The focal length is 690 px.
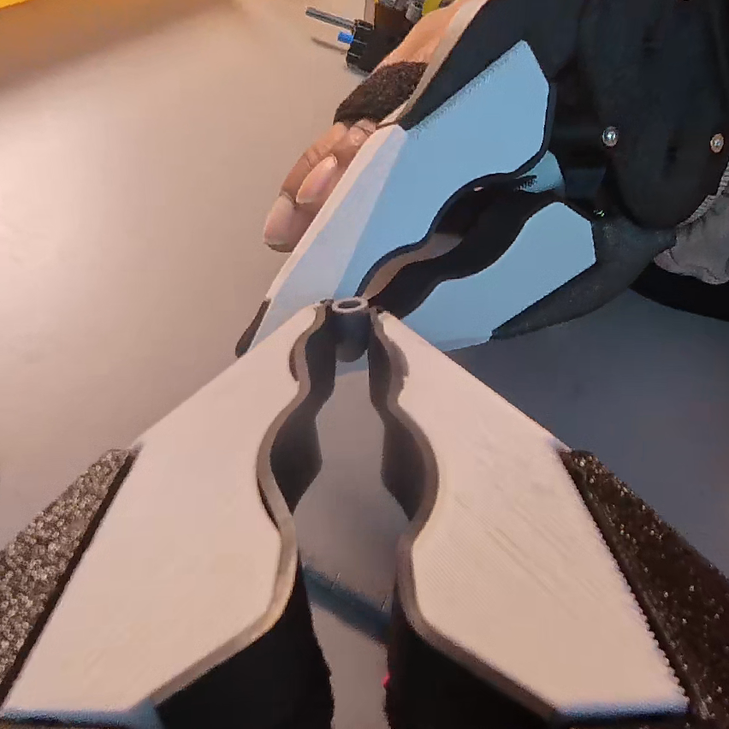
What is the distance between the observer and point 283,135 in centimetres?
33.6

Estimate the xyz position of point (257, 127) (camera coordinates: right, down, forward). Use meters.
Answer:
(-0.051, -0.113, 0.333)

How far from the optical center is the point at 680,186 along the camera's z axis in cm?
20.0

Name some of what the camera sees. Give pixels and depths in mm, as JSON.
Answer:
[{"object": "grey table", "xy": [77, 188], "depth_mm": 272}]

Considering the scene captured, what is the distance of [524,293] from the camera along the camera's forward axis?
0.188 meters

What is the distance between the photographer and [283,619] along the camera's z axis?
0.234 feet

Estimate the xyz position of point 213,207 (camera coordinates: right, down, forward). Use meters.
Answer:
(-0.063, -0.065, 0.291)

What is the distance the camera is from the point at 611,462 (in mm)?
280

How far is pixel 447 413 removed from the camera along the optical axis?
0.104m

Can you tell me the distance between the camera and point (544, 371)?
11.76 inches

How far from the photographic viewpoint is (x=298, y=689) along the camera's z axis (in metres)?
0.073
